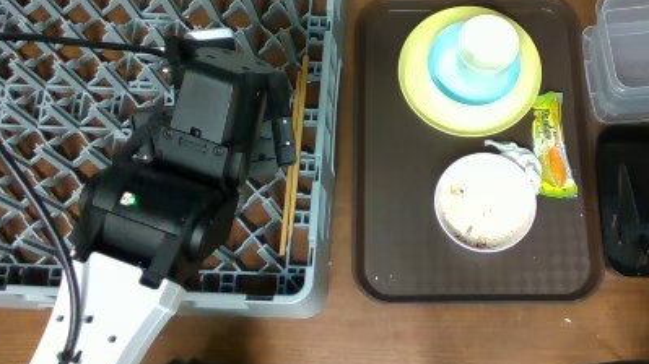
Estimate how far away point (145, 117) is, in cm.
63.8
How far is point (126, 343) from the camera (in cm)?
43.4
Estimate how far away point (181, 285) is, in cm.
47.3
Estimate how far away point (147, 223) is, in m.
0.45
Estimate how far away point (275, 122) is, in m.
0.63
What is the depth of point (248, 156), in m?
0.58
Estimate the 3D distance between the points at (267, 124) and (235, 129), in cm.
11.2
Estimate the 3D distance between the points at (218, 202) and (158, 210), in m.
0.04
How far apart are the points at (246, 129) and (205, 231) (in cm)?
8.5
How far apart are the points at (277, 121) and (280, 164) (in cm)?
4.0
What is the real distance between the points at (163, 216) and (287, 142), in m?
0.21
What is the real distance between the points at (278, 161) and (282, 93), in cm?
6.0
